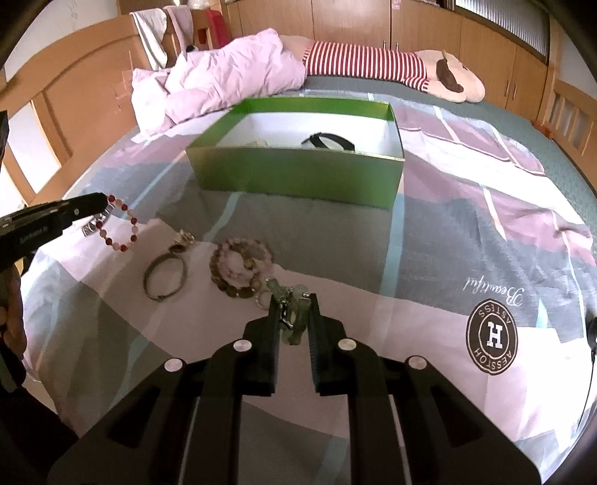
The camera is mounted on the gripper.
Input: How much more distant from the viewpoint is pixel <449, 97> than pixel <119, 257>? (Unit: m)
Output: 0.333
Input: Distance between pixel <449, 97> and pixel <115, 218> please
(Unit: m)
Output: 1.059
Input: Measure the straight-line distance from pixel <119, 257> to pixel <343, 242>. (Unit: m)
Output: 0.297
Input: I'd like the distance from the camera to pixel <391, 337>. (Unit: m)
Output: 0.173
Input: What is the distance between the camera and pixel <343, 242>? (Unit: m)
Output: 0.239
